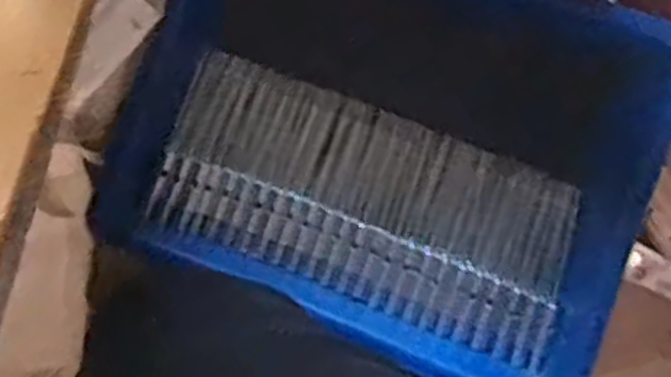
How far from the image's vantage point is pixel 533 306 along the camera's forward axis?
1.931 feet

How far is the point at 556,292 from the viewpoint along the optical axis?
23.15 inches

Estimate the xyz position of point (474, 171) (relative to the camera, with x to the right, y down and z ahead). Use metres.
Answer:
(0.102, -0.014, 0.608)

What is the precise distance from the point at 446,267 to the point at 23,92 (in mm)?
328

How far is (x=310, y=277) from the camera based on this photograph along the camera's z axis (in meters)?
0.60

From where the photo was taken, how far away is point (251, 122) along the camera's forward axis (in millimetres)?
604

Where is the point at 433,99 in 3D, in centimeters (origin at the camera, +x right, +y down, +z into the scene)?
(7.3, -6.7, 60.7)

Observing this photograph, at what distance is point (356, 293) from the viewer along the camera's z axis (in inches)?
23.52

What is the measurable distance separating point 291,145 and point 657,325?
56.7 cm

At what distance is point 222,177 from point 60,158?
113 millimetres

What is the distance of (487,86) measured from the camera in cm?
58.9

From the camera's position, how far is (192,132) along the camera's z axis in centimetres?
59.1

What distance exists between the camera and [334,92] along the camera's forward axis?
61.4cm

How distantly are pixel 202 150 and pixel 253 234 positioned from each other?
0.07 meters

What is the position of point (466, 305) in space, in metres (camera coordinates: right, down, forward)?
(0.092, 0.080, 0.590)

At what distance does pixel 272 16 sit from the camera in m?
0.59

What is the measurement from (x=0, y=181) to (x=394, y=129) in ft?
1.05
